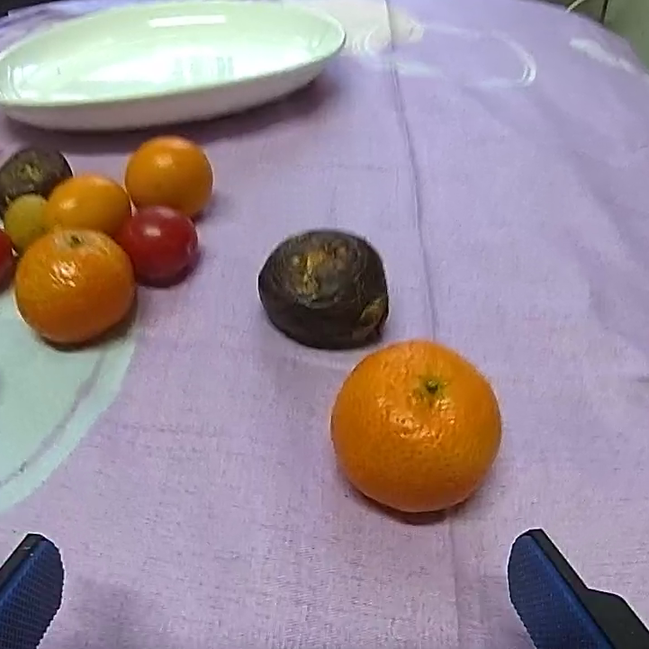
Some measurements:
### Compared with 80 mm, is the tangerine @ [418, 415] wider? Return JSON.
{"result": false}

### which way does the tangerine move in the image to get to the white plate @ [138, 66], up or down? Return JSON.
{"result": "up"}

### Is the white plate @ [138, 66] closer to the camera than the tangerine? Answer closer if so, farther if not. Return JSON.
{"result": "farther"}

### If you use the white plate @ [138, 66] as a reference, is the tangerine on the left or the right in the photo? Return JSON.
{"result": "right"}

